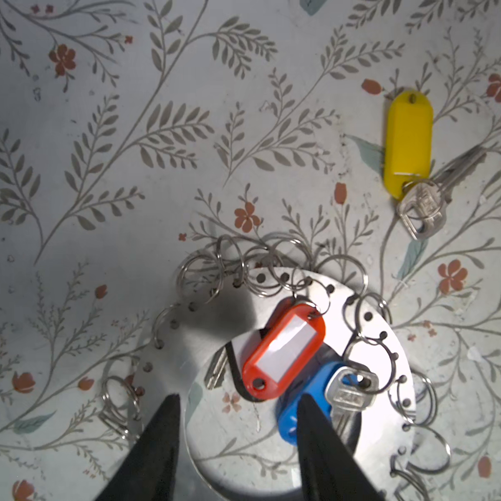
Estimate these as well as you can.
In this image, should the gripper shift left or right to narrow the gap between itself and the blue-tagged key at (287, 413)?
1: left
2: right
2
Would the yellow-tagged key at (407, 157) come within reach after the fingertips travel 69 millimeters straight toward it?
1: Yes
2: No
2
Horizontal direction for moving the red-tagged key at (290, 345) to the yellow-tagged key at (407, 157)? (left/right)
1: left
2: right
2
